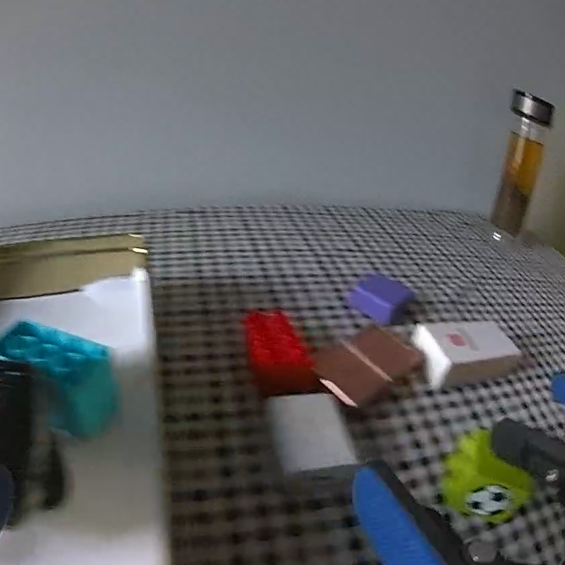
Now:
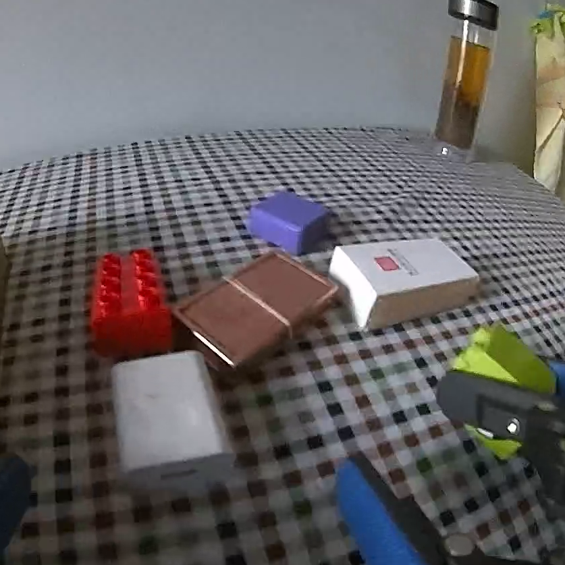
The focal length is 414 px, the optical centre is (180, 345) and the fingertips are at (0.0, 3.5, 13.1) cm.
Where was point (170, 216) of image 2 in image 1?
[284, 282]
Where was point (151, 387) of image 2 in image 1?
[302, 416]
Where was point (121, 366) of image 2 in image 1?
[275, 399]
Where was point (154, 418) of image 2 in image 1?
[307, 438]
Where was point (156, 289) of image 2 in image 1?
[302, 345]
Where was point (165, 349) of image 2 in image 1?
[305, 390]
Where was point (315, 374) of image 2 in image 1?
[403, 418]
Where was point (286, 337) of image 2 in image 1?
[385, 389]
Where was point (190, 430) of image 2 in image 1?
[333, 447]
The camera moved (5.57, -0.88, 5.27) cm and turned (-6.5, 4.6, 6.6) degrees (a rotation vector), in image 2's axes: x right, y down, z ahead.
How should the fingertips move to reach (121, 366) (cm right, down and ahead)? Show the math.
In image 1: (275, 399)
Lens distortion: small
Corrected for the turn = (275, 399) rotated by (6.5, -4.6, -6.6) degrees = (243, 342)
Parallax in x = 243 - 121 = 122 px
Pixels from centre = 243 - 180 = 63 px
Depth = (focal length * move right - pixels from centre * move ahead) / parallax = (414 * 5.57 - 63 * 5.27) / 122 = (2305.98 - 332.01) / 122 = 1973.97 / 122 = 16.2 cm
Right of the camera = (x - centre x) * depth / focal length = (121 - 180) * 16.2 / 414 = -2.3 cm
Down from the camera = (y - centre y) * depth / focal length = (366 - 345) * 16.2 / 414 = 0.8 cm
Offset = (right, down, depth) - fingertips = (-2.3, 0.8, 16.2) - (0.0, 3.5, 13.1) = (-2.3, -2.7, 3.1) cm
Would the fingertips close on that exact spot? no
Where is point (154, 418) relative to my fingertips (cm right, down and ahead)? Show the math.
In image 1: (307, 438)
Lens distortion: too large to triangulate
Depth ≈ 13.6 cm
Right of the camera = (x - centre x) * depth / focal length = (154 - 180) * 13.6 / 414 = -0.9 cm
Down from the camera = (y - centre y) * depth / focal length = (418 - 345) * 13.6 / 414 = 2.4 cm
Offset = (right, down, depth) - fingertips = (-0.9, 2.4, 13.6) - (0.0, 3.5, 13.1) = (-0.9, -1.1, 0.5) cm
Would the fingertips close on that exact spot? maybe
